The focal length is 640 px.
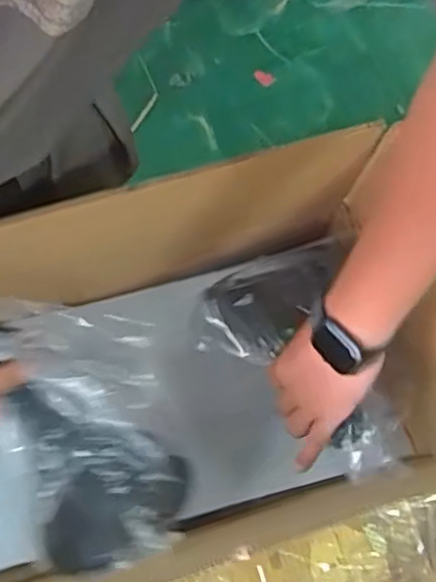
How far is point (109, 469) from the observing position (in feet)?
1.866

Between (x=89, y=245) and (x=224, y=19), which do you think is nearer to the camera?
(x=89, y=245)

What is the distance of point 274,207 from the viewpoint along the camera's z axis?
0.723 m

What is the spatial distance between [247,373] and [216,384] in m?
0.037

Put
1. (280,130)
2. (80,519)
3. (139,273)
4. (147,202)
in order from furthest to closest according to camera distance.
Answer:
(280,130), (139,273), (147,202), (80,519)

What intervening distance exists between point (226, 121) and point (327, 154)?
108.8 cm

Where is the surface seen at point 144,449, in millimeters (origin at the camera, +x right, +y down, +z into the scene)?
(-68, 147, 578)

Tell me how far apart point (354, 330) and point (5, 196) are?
31.4cm

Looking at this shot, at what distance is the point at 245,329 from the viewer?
678mm

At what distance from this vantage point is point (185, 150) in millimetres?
1687

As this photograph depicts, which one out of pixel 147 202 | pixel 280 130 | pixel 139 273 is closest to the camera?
pixel 147 202

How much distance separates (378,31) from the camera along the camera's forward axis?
5.925ft

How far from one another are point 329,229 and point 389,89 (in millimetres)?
1156

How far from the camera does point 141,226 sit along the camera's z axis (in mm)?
701

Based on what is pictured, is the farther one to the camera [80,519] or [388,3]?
[388,3]

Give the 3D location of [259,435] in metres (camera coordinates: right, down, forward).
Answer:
(0.045, 0.160, 0.700)

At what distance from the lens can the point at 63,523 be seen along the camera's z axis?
57.1 cm

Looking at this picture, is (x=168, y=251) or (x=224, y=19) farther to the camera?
(x=224, y=19)

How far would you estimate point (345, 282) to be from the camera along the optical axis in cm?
49.4

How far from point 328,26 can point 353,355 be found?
1486 millimetres

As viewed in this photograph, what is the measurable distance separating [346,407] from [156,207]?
286 millimetres

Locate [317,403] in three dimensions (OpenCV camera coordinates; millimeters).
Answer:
(90, 103, 583)

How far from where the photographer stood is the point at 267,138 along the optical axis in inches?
65.81
